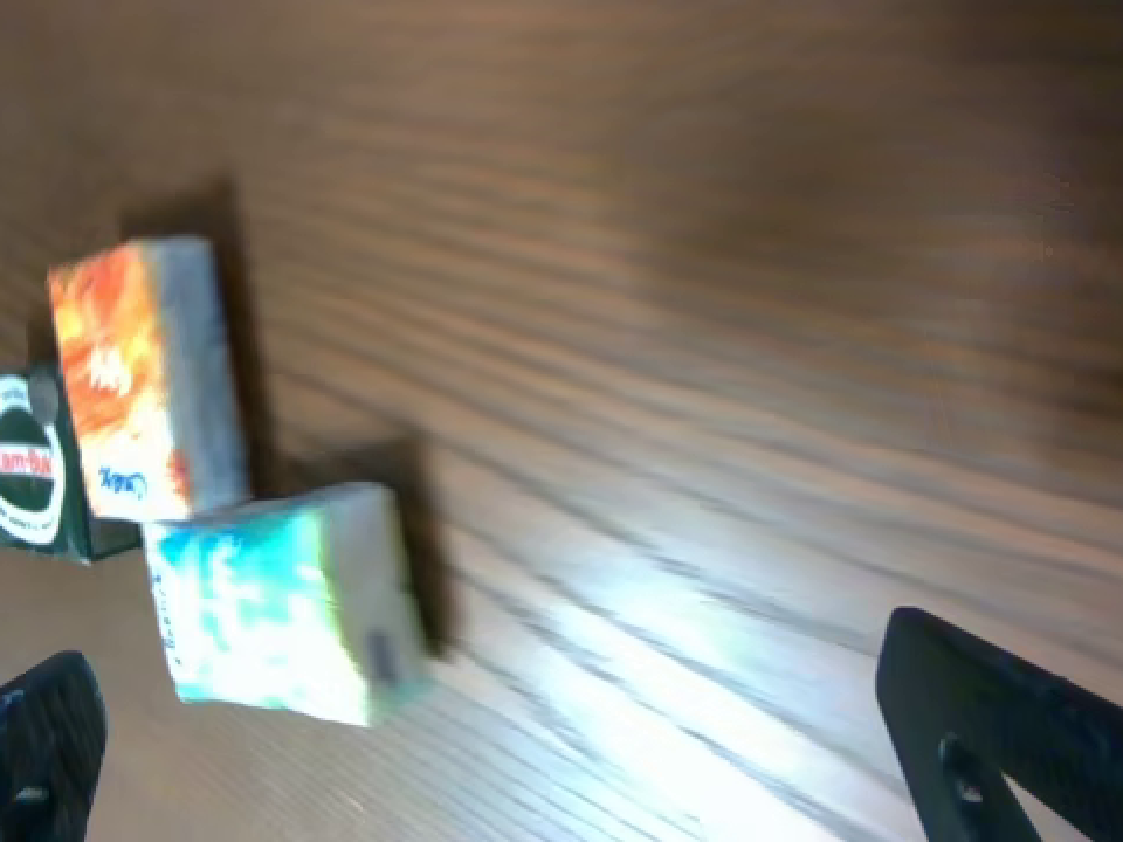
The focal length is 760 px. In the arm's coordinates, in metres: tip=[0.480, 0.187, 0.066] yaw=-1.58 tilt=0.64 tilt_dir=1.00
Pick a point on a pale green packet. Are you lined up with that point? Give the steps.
Pale green packet: pixel (279, 574)
Where the gripper would land if lowered vertically: (657, 557)
Offset right in the image: about -0.077 m
Offset up in the image: about -0.009 m
Image right, in the arm's axes = (cos(yaw), sin(yaw)) = (cos(-1.58), sin(-1.58)) = (-0.009, -1.000)
Image up, in the arm's axes = (-sin(yaw), cos(yaw)) = (1.000, -0.009)
Move = offset right * image right + offset up * image up = -0.077 * (-0.009, -1.000) + (-0.009) * (1.000, -0.009) = (-0.008, 0.077) m
Goal = tip + move = (0.480, 0.187) + (-0.008, 0.077) = (0.472, 0.264) m
Distance to move = sqrt((-0.008)^2 + 0.077^2) = 0.077 m
Lined up (within 0.02 m)? 0.077 >= 0.02, so no
